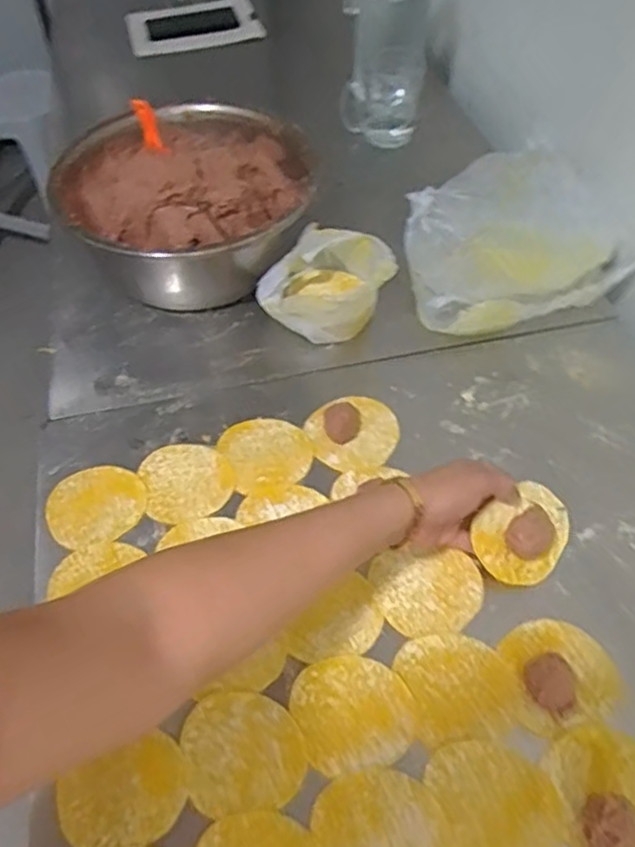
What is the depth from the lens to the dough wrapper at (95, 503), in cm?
61.7
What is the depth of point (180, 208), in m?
0.729
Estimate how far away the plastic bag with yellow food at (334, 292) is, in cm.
72.4
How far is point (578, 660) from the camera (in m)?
0.493
